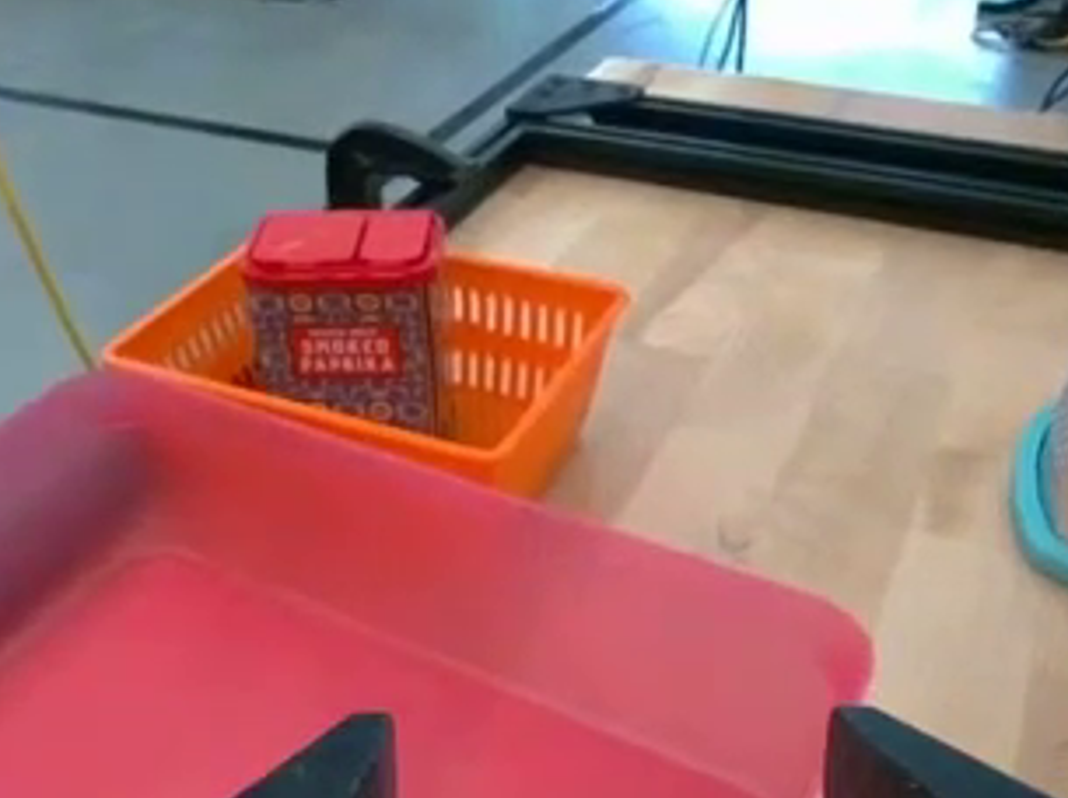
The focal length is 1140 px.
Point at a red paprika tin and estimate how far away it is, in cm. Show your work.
Pixel: (344, 309)
Edge pixels: (253, 322), (439, 322)
Apparent size = 439 - 253 = 186 px
Real size ≈ 6.2 cm
Distance from the camera = focal length · real size / apparent size = 1140 · 6.2 / 186 = 38.0 cm
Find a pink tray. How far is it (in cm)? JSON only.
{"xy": [176, 680], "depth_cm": 34.2}
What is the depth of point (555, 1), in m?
3.560
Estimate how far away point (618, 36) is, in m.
3.276
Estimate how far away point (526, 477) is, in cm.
36.7
